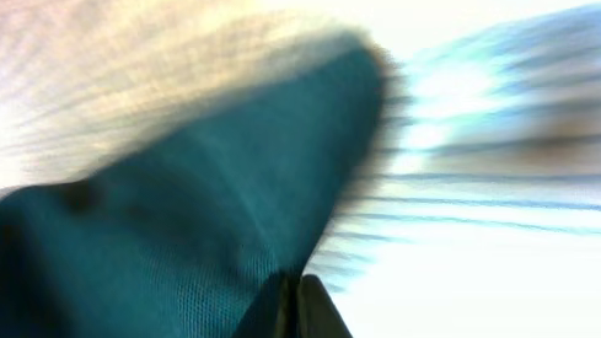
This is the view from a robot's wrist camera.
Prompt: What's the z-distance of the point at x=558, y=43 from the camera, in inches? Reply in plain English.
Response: From the lens, the point at x=558, y=43 is about 3.9 in away.

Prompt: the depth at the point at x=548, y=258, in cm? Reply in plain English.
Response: Along the camera's viewing axis, the point at x=548, y=258 is 11.4 cm out.

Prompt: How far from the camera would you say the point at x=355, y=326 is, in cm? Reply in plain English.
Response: From the lens, the point at x=355, y=326 is about 15.1 cm away.

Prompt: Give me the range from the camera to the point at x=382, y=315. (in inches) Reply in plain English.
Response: The point at x=382, y=315 has a depth from the camera of 5.7 in.

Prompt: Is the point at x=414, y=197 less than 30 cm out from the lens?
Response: yes

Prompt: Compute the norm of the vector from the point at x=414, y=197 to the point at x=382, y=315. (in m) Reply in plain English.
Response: The point at x=414, y=197 and the point at x=382, y=315 sit about 0.046 m from each other.

